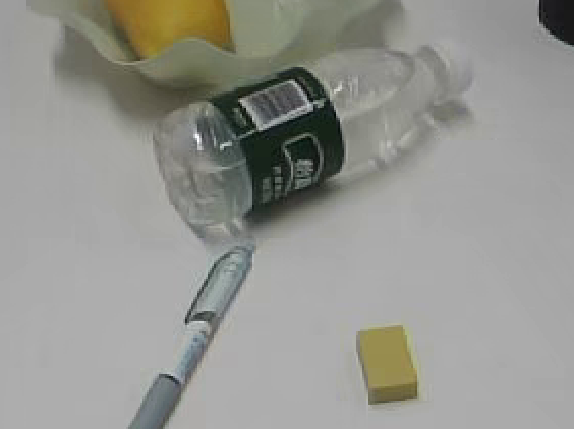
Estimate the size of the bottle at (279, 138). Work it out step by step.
Physical size ≈ 17.5 cm
Opposite edges: (165, 180), (471, 69)
Apparent size = √((471 - 165)² + (180 - 69)²) = 326 px
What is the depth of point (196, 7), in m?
0.550
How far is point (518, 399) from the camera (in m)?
0.430
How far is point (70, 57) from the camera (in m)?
0.594
